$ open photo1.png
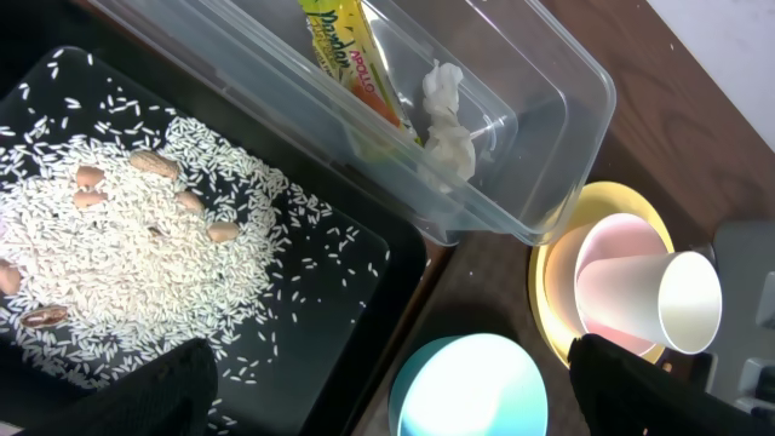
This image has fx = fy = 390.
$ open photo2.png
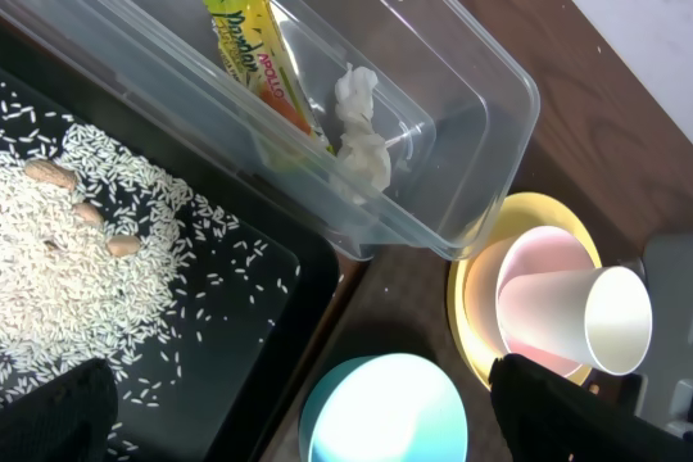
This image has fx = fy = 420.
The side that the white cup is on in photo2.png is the right.
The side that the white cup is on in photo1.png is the right.
